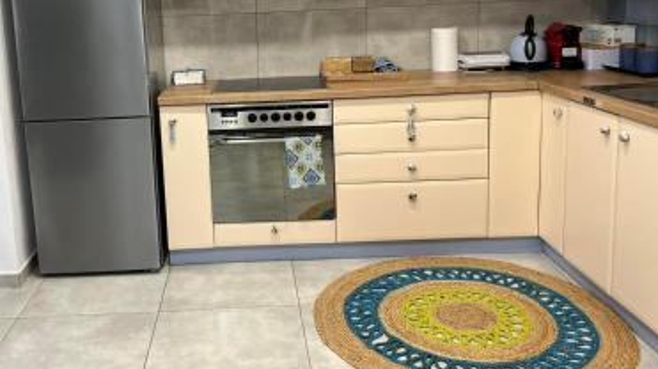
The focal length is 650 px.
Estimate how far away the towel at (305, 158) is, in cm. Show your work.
Edge pixels: (305, 136), (305, 188)
Physical size: about 25.4 cm
Apparent size = 188 - 136 = 52 px
Distance = focal length * physical size / apparent size = 650 * 25.4 / 52 = 317.5 cm
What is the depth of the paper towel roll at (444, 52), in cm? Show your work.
Edge pixels: (443, 27), (444, 72)
Physical size: about 24.0 cm
Apparent size = sqrt((444 - 443)^2 + (72 - 27)^2) = 45 px
Distance = focal length * physical size / apparent size = 650 * 24.0 / 45 = 346.7 cm
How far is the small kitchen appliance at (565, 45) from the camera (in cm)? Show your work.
Edge pixels: (560, 22), (560, 68)
Physical size: about 23.9 cm
Apparent size = 68 - 22 = 46 px
Distance = focal length * physical size / apparent size = 650 * 23.9 / 46 = 337.7 cm
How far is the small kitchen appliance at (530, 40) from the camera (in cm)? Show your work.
Edge pixels: (530, 13), (530, 67)
Physical size: about 28.3 cm
Apparent size = 67 - 13 = 54 px
Distance = focal length * physical size / apparent size = 650 * 28.3 / 54 = 340.6 cm
